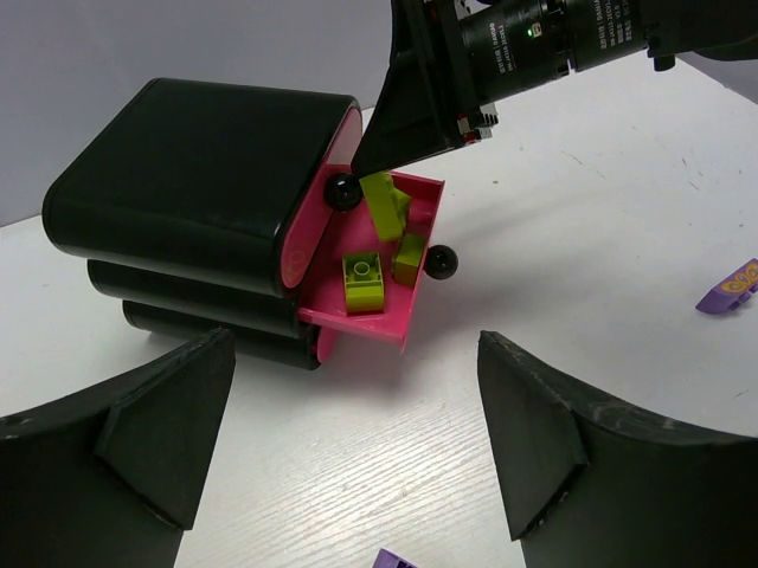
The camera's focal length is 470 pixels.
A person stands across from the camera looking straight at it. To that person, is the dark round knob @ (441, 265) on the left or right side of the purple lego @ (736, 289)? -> right
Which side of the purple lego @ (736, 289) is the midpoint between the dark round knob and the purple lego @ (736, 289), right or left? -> left
